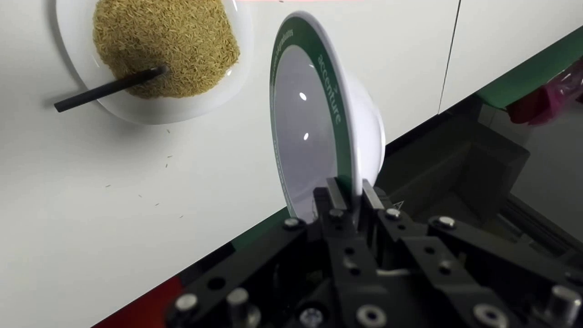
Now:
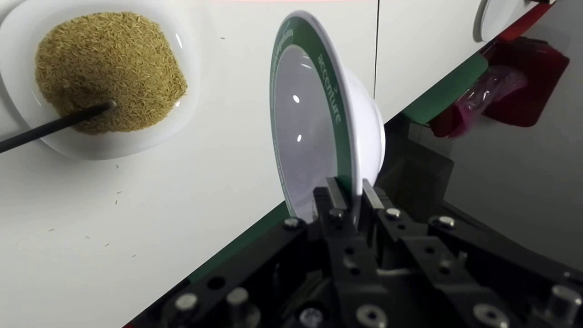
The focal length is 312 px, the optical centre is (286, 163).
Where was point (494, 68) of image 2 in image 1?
out of view
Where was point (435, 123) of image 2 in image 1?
[515, 107]
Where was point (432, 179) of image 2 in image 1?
[500, 169]
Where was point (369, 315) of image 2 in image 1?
on the gripper
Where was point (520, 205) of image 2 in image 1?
out of view
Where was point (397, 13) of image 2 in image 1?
out of view
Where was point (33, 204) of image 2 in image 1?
[93, 161]
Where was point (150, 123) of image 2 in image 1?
[201, 90]
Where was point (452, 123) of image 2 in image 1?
[535, 109]
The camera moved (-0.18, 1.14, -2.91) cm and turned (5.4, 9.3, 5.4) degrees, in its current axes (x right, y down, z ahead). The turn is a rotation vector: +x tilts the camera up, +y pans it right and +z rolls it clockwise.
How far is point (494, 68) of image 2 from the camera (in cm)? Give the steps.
Same point in image 1: out of view, so can't triangulate
Depth ≈ 171.4 cm
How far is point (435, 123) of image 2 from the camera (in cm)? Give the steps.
Same point in image 1: (515, 107)
Lens distortion: small
With the camera's turn undone = (515, 107) rotated by (-5.4, -9.3, -5.4) degrees = (438, 124)
Parallax in x = 438 - 435 = 3 px, too small to triangulate
Depth ≈ 178.2 cm
